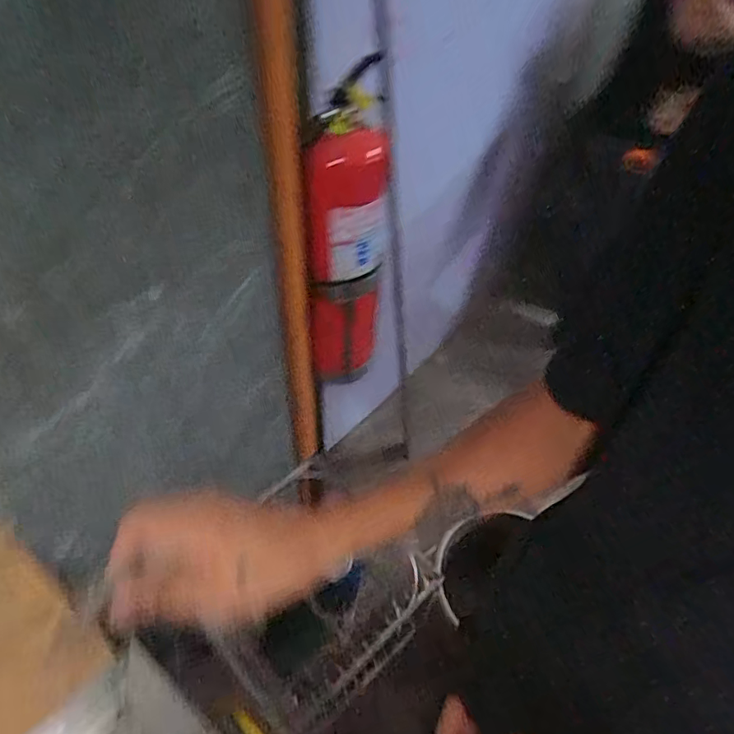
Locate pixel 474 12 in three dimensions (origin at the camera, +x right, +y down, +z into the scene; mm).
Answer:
(210, -692, 1009)

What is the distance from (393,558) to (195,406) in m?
0.476

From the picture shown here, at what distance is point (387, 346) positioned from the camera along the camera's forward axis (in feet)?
5.198

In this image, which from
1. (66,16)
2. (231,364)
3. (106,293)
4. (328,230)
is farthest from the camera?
(328,230)

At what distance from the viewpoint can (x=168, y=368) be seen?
68.1cm

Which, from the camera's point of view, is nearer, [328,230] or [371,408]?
[328,230]

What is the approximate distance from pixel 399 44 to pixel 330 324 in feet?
1.637

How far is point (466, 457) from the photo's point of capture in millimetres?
410

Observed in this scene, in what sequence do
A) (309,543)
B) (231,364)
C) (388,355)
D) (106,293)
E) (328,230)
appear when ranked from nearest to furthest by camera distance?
1. (309,543)
2. (106,293)
3. (231,364)
4. (328,230)
5. (388,355)

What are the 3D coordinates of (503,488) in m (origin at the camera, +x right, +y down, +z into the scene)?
(0.104, 0.093, 0.396)

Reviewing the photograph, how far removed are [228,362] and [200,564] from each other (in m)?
0.472

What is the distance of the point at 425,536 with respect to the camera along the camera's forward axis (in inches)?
15.07

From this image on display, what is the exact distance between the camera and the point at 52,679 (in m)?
0.575

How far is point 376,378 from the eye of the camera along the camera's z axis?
1.689 metres

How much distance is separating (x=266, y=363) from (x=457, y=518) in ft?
1.757

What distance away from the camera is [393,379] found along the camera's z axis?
5.692 ft

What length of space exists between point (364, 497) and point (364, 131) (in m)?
0.646

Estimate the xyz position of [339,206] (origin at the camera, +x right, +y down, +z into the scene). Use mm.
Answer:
(-46, -268, 864)

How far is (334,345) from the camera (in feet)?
3.623

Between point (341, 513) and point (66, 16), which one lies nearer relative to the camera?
point (66, 16)

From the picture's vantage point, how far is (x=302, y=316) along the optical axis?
0.941 m

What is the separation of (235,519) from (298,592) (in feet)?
0.216

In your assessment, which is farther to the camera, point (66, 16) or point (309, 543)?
point (309, 543)
